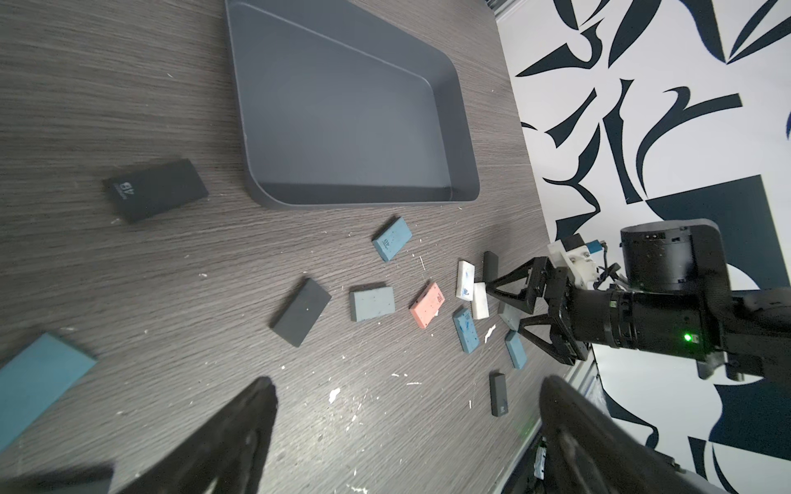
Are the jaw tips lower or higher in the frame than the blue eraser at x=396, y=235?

lower

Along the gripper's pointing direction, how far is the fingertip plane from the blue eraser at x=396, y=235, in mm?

around 203 millimeters

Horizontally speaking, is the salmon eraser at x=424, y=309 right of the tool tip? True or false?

true

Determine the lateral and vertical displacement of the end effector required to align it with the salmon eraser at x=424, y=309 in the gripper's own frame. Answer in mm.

right 24 millimeters / down 115 millimeters

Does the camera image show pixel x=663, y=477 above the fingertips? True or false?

false

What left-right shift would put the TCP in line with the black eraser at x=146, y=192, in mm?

left 158 millimeters

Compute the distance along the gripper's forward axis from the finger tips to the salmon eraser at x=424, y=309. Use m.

around 0.176 meters

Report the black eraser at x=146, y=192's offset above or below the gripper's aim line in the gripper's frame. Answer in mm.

up 35 millimeters

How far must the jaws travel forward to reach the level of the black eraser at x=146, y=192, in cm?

around 10.1 centimeters

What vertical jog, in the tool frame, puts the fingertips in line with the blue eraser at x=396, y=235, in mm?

down 44 millimeters

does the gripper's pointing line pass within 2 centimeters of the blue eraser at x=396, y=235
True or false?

false

